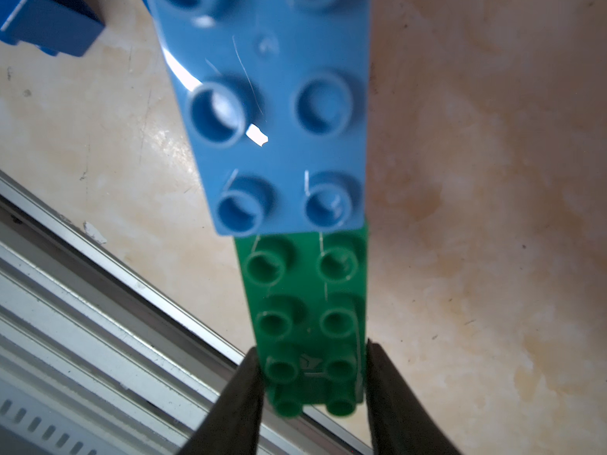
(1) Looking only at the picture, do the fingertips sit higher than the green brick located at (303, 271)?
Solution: no
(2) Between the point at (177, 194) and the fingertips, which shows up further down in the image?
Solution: the fingertips
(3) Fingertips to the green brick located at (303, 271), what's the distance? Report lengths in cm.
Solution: 4.3
